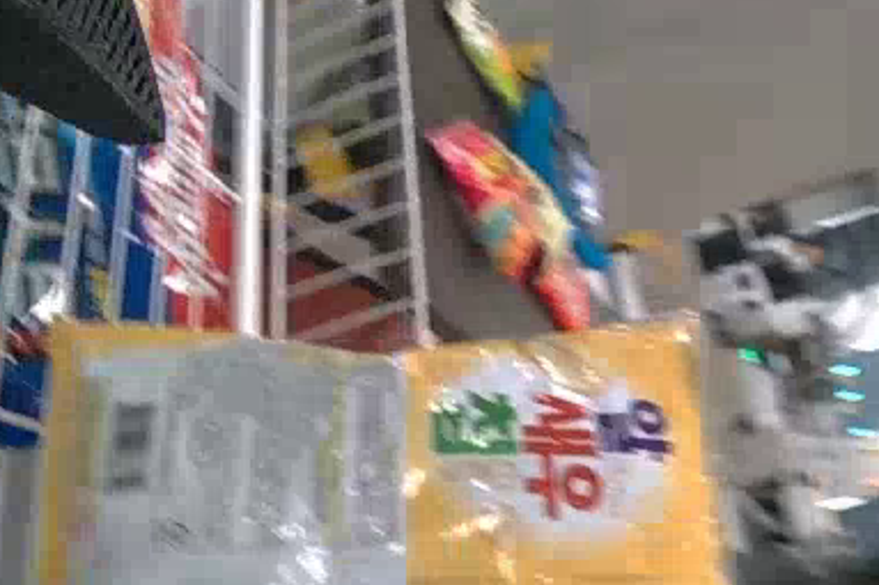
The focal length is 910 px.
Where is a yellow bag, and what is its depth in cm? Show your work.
Location: (563, 583)
Edge pixels: (40, 579), (721, 576)
Size in the image = √((721 − 40)² + (579 − 576)²) = 681 px
Actual size ≈ 22.4 cm
Distance from the camera = focal length × actual size / size in the image = 910 × 22.4 / 681 = 29.9 cm
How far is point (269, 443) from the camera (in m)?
0.295
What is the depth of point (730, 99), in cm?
211.1
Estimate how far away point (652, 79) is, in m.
2.029
